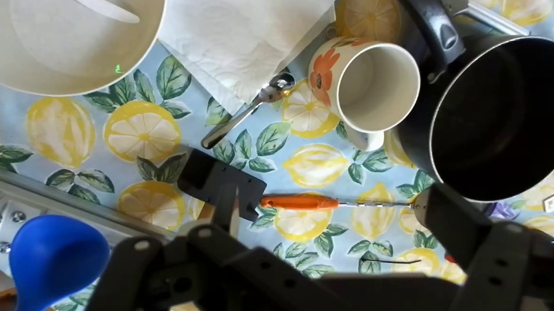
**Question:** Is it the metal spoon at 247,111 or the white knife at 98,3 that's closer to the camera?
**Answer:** The white knife

